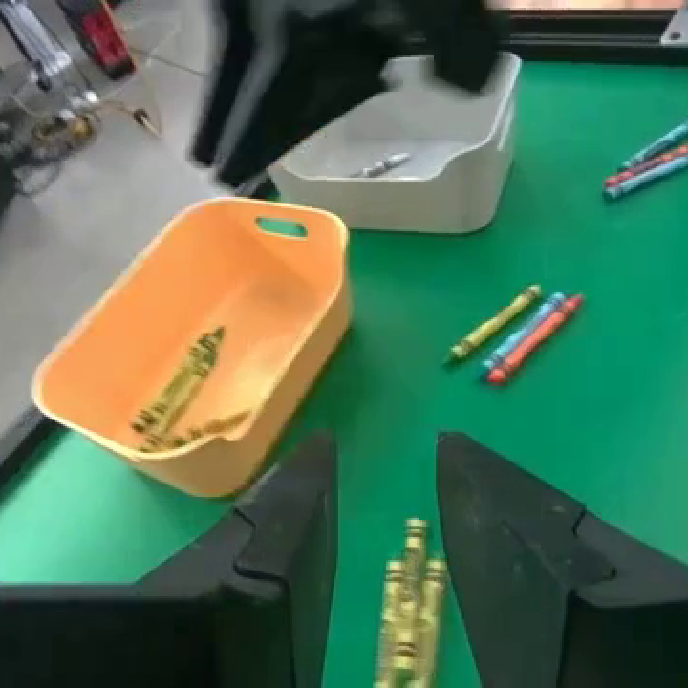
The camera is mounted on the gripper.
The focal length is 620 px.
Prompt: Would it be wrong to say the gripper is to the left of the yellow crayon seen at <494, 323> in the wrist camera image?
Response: no

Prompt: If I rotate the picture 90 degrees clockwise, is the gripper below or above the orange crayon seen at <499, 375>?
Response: above

